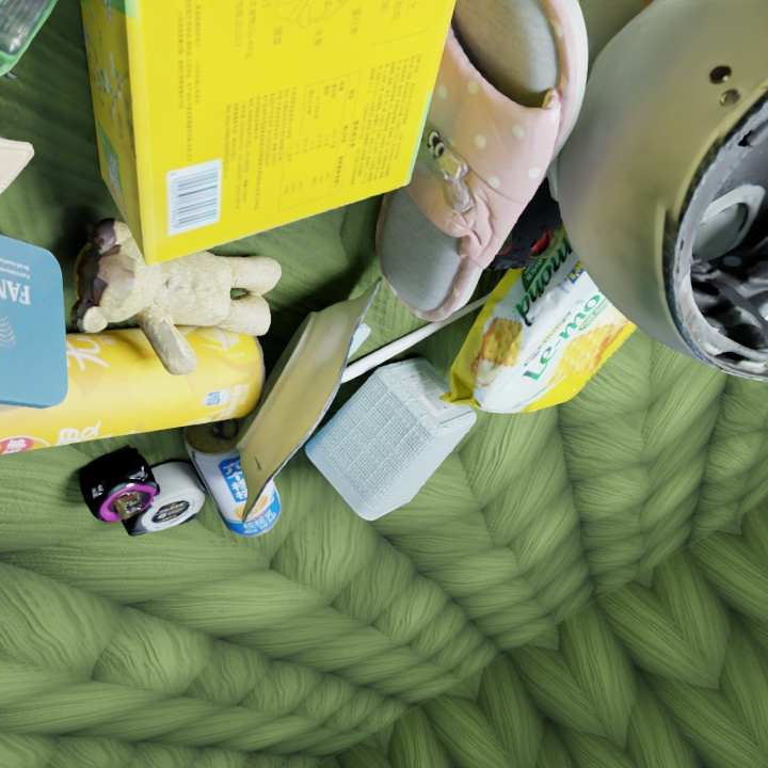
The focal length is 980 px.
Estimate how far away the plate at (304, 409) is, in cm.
69.3
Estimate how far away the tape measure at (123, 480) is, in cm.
76.0
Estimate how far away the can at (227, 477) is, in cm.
79.4
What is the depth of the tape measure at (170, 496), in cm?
81.6
